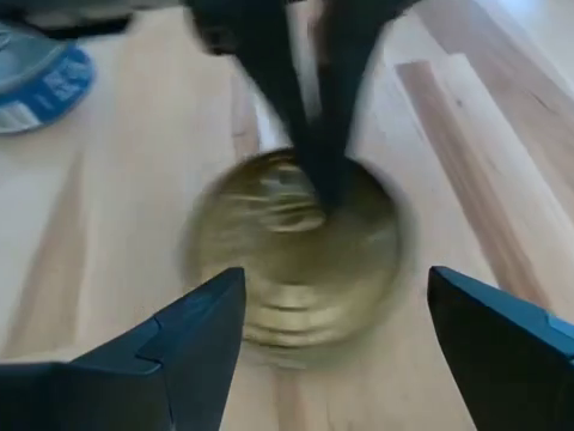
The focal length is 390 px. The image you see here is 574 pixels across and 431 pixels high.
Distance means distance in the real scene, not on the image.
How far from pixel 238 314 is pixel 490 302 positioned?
0.058 m

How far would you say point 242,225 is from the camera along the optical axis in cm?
15.7

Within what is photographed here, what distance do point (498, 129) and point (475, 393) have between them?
0.163 metres

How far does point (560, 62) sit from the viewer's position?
221mm

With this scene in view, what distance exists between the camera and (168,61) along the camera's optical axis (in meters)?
0.269

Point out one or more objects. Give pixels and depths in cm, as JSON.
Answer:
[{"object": "gold-lidded tin", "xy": [297, 259], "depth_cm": 15.0}]

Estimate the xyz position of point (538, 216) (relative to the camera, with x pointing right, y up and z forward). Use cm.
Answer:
(11.6, 0.0, 17.2)

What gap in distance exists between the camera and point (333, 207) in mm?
155

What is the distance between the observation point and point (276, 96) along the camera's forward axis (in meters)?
0.135

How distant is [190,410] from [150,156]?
0.179 metres

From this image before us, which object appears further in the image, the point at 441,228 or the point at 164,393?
the point at 441,228

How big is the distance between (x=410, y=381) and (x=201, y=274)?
90 millimetres

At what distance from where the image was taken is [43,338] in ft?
0.574

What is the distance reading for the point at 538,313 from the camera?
0.074 metres

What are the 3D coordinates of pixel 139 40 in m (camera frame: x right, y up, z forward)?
(-0.107, 0.128, 0.288)

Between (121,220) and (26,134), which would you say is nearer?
(121,220)

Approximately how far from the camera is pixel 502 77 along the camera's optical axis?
221 millimetres

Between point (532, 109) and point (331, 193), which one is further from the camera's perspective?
point (532, 109)
